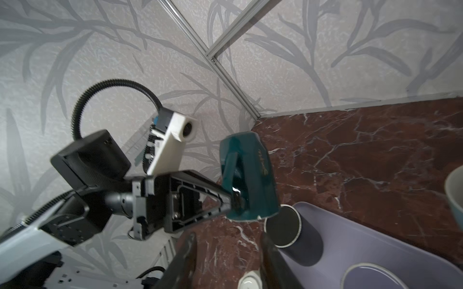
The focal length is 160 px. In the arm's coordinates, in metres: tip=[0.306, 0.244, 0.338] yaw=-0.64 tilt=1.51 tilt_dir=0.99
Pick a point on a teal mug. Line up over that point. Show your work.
Teal mug: pixel (247, 174)
Going straight down, the gripper lands: below the image
Offset right in the image ≈ -0.005 m
Offset up in the image ≈ 0.087 m
Image right, in the arm's axes = (cos(yaw), sin(yaw)) = (cos(-0.64), sin(-0.64)) = (0.802, -0.597)
Image up, in the arm's axes = (-sin(yaw), cos(yaw)) = (0.597, 0.802)
Move = offset right × image right + offset up × image up = -0.005 × (0.802, -0.597) + 0.087 × (0.597, 0.802) = (0.048, 0.073) m
New position = tip + move = (0.306, 0.244) + (0.048, 0.073) = (0.354, 0.317) m
Length of the move = √(0.048² + 0.073²) = 0.087 m
Lined up to begin with (within 0.02 m)? 0.087 ≥ 0.02, so no
